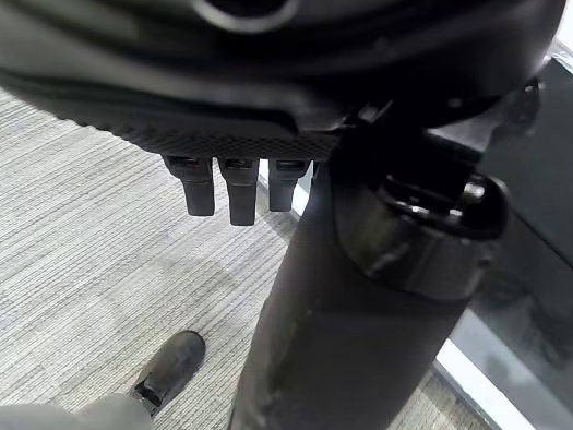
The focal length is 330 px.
From the lens, pixel (348,372) is about 7 centimetres away.
When pixel (202,294) and pixel (398,0) are compared by distance to the camera, the closer is pixel (398,0).
Along the camera's viewing axis, pixel (197,370) is 53 centimetres out.
